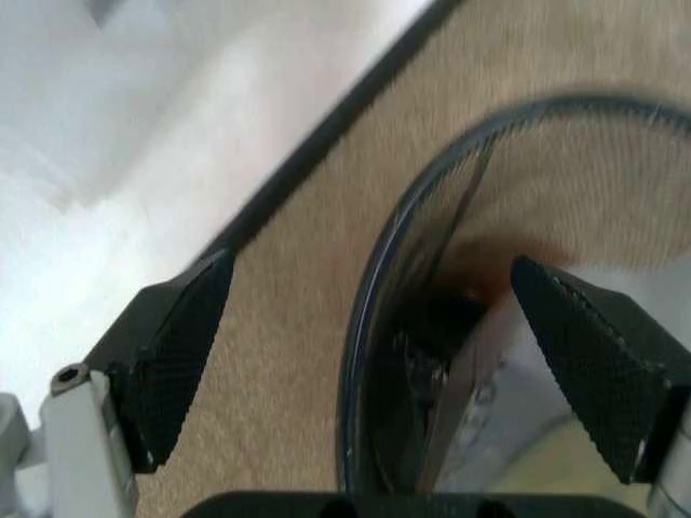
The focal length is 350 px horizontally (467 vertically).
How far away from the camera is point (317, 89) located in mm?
357

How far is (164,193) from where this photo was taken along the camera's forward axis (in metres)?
0.280

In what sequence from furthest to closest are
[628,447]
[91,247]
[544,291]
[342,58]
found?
[342,58], [91,247], [544,291], [628,447]

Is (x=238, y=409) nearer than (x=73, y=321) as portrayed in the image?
No

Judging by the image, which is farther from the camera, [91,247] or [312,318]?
[312,318]

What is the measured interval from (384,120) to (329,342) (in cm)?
21.8

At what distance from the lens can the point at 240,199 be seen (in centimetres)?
35.9

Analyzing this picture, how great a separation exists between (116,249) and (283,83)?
17.4 centimetres

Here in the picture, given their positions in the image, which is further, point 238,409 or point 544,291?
point 238,409

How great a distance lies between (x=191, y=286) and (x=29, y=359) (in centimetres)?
27.3

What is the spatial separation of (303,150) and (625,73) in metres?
0.429

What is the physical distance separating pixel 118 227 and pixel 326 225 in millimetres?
213

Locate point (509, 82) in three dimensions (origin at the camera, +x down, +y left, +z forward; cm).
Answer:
(-17.6, -21.9, 45.5)

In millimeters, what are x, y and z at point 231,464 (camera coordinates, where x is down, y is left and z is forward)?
(161, 117, 369)

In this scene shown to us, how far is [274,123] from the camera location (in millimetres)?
337

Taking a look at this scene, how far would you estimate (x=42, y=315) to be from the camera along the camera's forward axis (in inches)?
10.35

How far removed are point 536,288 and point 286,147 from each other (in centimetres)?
29.9

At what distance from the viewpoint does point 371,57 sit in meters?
0.387

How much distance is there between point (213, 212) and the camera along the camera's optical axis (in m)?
0.341

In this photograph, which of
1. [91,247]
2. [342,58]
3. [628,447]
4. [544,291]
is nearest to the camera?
[628,447]

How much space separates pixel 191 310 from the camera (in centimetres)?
9.5

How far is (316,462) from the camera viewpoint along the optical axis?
371 millimetres

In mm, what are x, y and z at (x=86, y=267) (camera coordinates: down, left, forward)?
(3, 199, 271)
